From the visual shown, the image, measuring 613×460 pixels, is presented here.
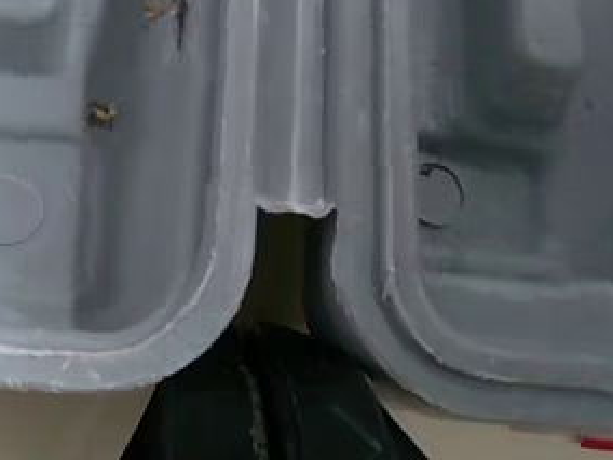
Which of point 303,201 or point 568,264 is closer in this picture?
point 303,201

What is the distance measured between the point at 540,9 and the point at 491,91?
11 millimetres

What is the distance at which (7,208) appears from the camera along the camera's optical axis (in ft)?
0.304

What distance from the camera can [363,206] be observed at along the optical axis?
0.079 meters

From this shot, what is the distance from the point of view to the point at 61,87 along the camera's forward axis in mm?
100

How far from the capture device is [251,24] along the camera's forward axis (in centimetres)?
8.1

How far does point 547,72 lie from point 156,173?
5.0cm

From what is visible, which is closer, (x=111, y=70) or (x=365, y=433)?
(x=365, y=433)

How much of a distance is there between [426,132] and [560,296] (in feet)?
0.086

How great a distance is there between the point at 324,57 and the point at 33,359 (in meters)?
0.039

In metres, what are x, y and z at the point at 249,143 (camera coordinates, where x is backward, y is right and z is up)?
(-0.079, -0.005, 0.008)

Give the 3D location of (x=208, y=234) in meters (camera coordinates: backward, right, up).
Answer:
(-0.074, -0.009, 0.000)

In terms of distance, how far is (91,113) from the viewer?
0.325ft

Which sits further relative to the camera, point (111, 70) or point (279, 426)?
point (111, 70)

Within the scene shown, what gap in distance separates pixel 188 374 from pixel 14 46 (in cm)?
4.9

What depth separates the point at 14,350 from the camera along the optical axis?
0.226ft

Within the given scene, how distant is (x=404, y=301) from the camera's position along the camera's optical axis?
0.077m

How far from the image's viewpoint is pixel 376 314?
0.252 ft

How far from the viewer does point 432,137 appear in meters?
0.107

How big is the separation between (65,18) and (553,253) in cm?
6.7

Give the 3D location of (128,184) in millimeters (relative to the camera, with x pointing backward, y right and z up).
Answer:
(-93, -20, 5)
